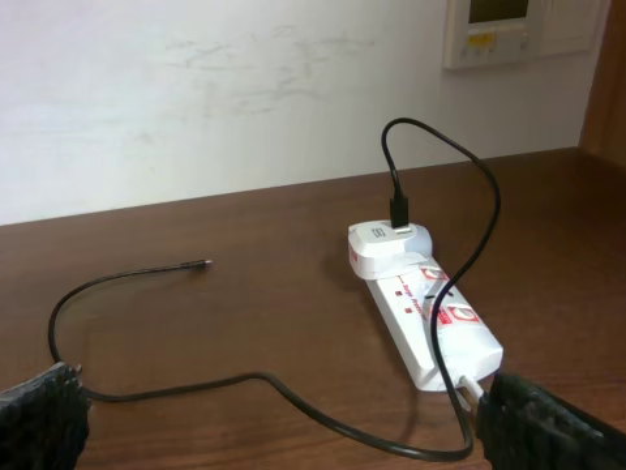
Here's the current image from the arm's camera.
Checking: how far is the surface at [292, 435] from my camera right now?
About 10.8 inches.
The surface at [597, 406]: less than 30 inches from camera?
Yes
In this image, which is closer: the surface at [286, 109] or the surface at [73, 384]?
That's the surface at [73, 384].
